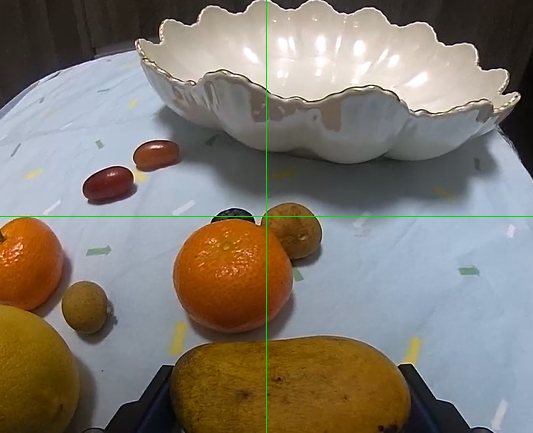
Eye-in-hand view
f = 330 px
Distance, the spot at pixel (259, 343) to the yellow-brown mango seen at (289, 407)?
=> 2.6 cm
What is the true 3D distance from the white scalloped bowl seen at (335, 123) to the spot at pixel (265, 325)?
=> 9.4 cm
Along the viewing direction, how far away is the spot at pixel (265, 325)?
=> 13.2 cm
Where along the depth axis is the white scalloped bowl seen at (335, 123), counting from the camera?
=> 14.7 cm
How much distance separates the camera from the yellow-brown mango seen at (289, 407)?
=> 7.8 cm
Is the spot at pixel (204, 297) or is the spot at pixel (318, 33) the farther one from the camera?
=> the spot at pixel (318, 33)
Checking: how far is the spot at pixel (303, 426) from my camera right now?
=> 7.4 cm
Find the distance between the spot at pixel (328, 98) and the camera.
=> 13.4 cm
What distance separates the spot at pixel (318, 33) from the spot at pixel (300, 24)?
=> 2.2 cm
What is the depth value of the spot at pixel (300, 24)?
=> 32.8 cm
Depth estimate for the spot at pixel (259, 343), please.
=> 10.1 cm
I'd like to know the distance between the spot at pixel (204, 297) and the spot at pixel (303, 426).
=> 5.7 cm
